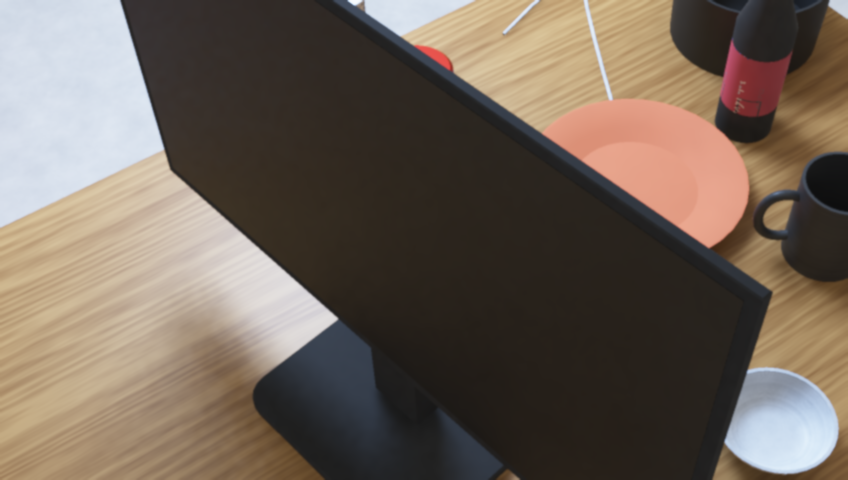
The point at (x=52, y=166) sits 83.5 in from the camera.
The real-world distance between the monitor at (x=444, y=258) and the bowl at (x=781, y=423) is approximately 16.5 in.
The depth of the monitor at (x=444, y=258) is 31.0 in.
